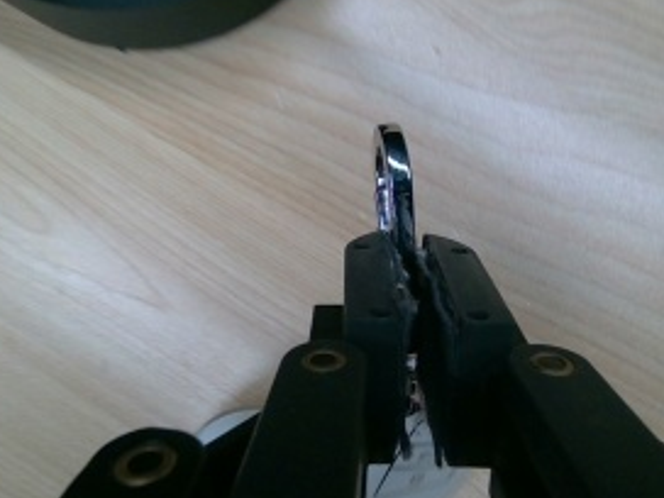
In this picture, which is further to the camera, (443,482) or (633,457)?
(443,482)

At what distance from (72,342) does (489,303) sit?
0.523ft

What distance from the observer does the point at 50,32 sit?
19.4 centimetres

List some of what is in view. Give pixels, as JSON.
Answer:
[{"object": "shiny chrome key ring", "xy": [391, 189]}]

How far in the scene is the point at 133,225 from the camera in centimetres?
18.9

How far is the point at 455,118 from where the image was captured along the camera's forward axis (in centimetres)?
18.0

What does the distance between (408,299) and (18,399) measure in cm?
16.3

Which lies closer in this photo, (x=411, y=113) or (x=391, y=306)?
(x=391, y=306)

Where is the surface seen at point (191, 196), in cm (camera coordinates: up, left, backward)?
(1.8, 4.8, -18.8)

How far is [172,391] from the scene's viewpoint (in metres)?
0.186

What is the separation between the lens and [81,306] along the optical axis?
0.623ft

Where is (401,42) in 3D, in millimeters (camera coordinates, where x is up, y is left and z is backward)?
(71, -24, -183)

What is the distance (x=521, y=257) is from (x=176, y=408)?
129mm

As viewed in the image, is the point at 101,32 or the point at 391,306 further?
the point at 101,32

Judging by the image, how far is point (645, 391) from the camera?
0.561 ft

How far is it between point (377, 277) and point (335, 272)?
0.288 feet

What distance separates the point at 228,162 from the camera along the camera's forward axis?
0.613 ft

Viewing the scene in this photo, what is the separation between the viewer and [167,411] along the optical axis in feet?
0.609
